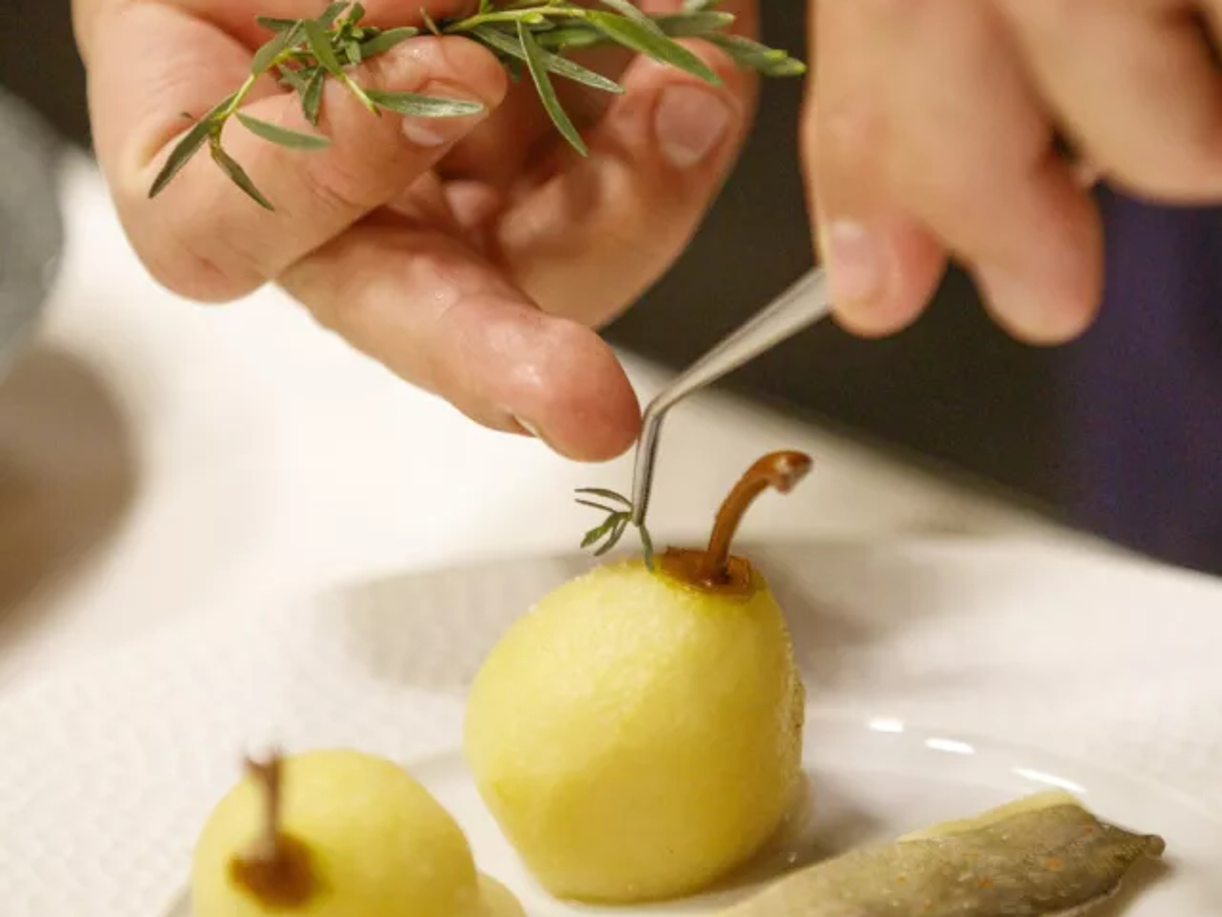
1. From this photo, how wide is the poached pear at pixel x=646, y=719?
4.8 cm.
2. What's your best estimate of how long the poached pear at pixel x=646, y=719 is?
7.2 cm.
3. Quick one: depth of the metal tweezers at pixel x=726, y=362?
42.2 cm.
